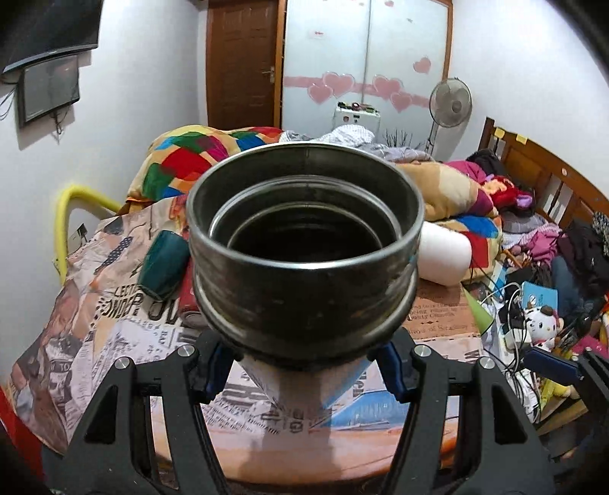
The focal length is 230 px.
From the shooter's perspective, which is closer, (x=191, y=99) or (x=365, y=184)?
(x=365, y=184)

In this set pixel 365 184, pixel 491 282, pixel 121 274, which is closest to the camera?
pixel 365 184

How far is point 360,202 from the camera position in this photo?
0.10m

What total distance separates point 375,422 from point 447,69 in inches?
99.74

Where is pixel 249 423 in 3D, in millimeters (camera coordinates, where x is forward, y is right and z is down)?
(185, -57, 183)

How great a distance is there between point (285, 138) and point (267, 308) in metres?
1.05

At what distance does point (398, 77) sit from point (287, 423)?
7.598 feet

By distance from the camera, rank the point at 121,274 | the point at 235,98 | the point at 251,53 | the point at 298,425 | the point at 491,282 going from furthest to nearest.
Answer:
1. the point at 235,98
2. the point at 251,53
3. the point at 491,282
4. the point at 121,274
5. the point at 298,425

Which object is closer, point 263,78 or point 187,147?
point 187,147

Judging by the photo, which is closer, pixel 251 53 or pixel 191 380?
pixel 191 380

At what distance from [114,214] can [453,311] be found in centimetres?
168.9

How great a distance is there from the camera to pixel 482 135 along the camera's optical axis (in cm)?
113.0

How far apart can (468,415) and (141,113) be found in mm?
2056

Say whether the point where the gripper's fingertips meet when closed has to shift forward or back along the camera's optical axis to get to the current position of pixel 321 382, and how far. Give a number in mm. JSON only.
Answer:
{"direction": "back", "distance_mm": 55}

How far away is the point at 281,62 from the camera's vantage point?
1505mm

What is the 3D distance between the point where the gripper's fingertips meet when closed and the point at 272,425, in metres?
0.16

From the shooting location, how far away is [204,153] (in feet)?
2.35

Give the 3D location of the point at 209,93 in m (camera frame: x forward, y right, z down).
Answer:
(2.132, -1.100, -1.762)

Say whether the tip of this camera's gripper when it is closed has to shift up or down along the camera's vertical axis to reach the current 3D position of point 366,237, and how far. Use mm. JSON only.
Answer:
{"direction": "up", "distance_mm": 39}

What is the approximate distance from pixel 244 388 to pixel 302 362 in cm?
20.6

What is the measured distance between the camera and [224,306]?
62 millimetres

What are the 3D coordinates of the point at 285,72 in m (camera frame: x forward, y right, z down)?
(1.598, -0.164, -1.482)

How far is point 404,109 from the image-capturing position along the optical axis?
1737 mm

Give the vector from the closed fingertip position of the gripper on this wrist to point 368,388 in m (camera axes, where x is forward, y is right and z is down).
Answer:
(0.088, 0.071, 0.124)

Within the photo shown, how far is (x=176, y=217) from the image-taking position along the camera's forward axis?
1.731ft

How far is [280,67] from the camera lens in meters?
1.54

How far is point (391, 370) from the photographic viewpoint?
75 millimetres
